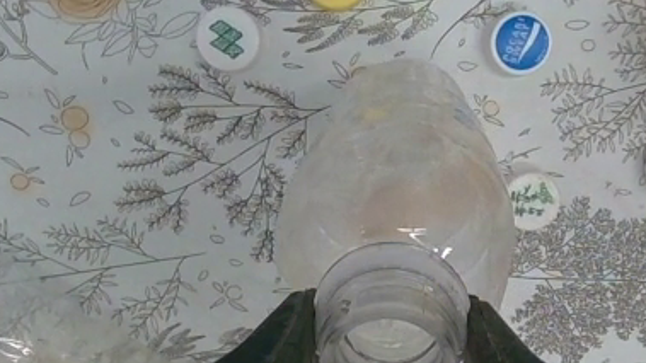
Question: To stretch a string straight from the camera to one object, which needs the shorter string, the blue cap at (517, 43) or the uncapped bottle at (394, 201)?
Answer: the uncapped bottle

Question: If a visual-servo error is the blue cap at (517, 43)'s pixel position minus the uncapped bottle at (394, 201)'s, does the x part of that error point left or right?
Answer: right

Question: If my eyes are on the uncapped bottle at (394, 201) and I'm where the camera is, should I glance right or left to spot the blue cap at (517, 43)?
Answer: right

